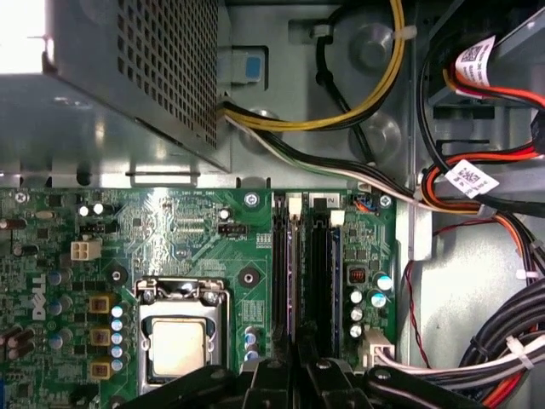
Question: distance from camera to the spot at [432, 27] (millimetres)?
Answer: Around 185 mm

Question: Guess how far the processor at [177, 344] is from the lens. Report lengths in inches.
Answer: Around 7 in

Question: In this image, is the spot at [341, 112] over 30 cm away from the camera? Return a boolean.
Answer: False

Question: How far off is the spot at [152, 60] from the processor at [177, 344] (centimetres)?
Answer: Around 15 cm

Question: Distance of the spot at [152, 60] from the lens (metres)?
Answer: Around 0.08 m

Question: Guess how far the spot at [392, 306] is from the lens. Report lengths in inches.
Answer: Around 7 in

